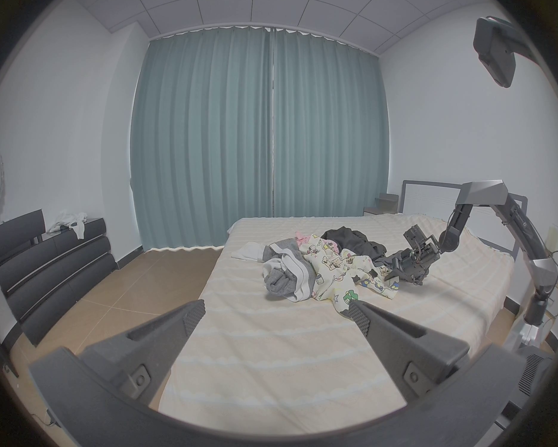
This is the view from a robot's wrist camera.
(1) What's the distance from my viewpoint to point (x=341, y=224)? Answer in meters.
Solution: The distance from the camera to point (x=341, y=224) is 1.234 m.
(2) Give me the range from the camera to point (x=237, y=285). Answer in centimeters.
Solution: Along the camera's viewing axis, point (x=237, y=285) is 47.9 cm out.
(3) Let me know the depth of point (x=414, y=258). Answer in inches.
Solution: Relative to the camera, point (x=414, y=258) sits at a depth of 14.3 in.
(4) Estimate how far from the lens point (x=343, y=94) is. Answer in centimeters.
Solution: Point (x=343, y=94) sits 153.0 cm from the camera.
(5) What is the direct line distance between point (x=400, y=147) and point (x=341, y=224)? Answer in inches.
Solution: From point (x=400, y=147) to point (x=341, y=224) it is 60.8 in.
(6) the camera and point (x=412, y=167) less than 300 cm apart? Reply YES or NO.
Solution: YES
